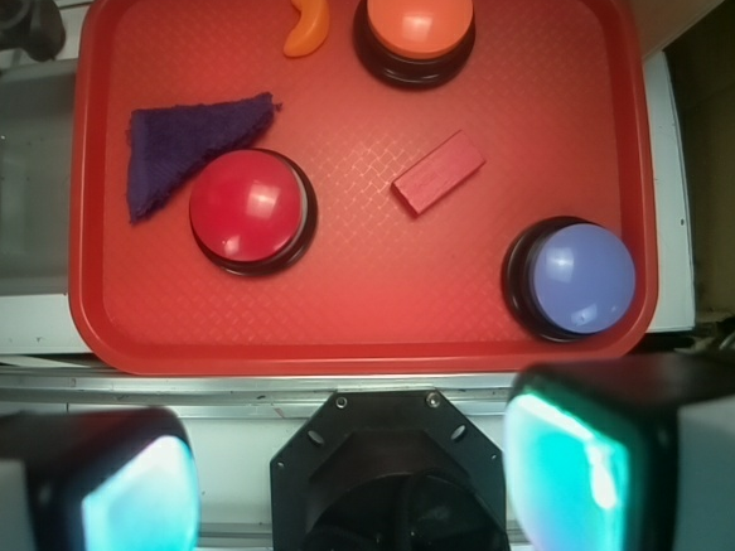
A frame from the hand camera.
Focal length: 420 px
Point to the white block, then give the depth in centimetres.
not found
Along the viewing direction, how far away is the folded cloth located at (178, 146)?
27.8 cm
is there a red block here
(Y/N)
Y
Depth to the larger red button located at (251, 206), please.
24.9 cm
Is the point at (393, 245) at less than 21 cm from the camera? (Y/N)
N
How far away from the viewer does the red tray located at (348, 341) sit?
28.4 cm
